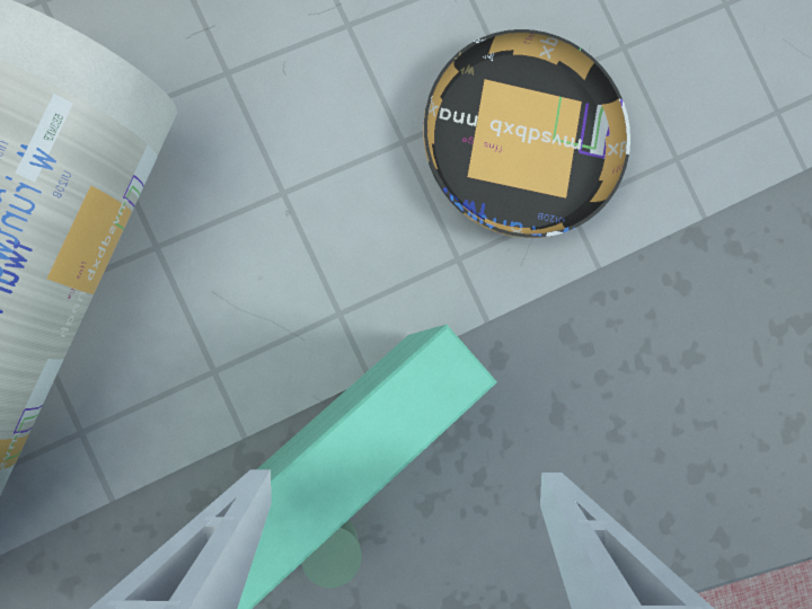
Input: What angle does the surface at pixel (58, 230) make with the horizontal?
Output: 50°
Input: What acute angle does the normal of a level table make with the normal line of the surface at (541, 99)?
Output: 0°
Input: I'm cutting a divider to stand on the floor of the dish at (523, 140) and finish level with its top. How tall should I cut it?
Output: 0.009 m
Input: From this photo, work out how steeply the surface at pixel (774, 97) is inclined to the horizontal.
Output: 0°
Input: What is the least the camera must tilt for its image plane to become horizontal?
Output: 9°
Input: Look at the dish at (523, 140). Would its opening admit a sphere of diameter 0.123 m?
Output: no
